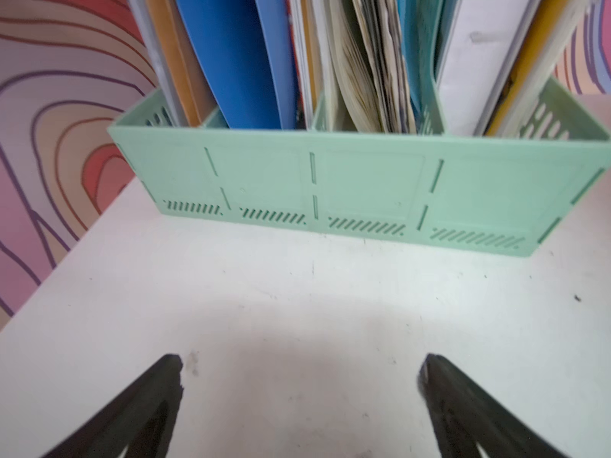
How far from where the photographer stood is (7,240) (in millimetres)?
222

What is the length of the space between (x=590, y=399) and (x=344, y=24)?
0.800ft

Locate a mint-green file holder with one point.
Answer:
[329,187]

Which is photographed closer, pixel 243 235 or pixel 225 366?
pixel 225 366

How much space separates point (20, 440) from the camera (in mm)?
147

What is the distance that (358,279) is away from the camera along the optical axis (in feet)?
0.642

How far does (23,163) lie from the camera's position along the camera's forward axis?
9.08 inches

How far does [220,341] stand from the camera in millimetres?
175

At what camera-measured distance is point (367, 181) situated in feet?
0.573

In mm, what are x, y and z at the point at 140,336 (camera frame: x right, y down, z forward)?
(-117, 71, 180)

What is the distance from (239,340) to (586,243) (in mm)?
269

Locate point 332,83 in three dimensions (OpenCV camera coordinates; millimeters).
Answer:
(20, -103, 192)

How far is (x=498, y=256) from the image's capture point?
7.86 inches

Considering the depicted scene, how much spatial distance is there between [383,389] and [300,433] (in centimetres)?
5.2

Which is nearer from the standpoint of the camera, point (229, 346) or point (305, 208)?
point (229, 346)

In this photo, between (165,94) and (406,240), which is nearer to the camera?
(165,94)

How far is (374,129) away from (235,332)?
0.183 m

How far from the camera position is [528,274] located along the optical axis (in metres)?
0.189
